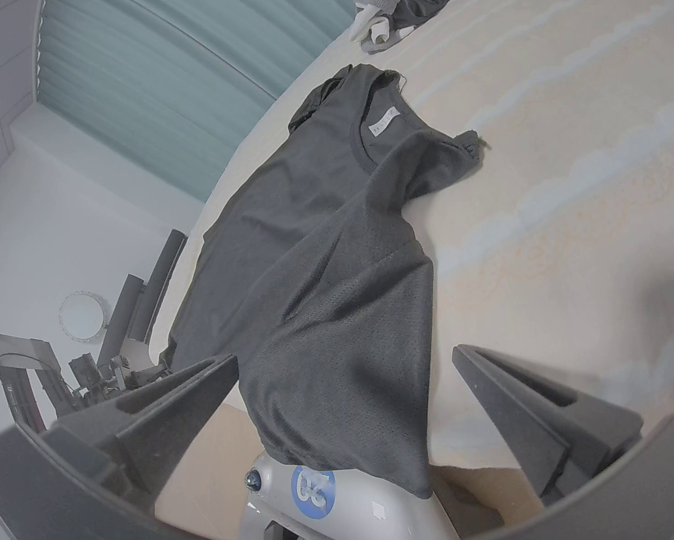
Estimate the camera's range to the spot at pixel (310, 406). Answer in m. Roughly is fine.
0.12 metres.

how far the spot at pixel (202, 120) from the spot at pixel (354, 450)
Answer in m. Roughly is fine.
2.33 metres.

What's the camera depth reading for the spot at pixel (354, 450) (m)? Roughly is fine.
0.10 metres.

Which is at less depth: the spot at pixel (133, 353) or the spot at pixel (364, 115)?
The spot at pixel (364, 115).

